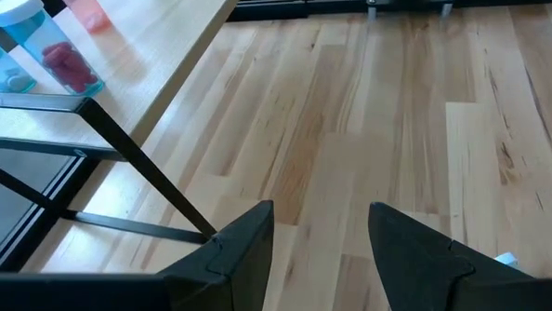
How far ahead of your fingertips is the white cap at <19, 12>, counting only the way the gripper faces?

about 9.1 centimeters

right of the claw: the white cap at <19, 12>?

no

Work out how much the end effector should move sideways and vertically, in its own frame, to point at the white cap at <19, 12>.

16.9 centimeters to the left; 7.8 centimeters up

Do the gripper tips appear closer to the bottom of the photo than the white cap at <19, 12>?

yes

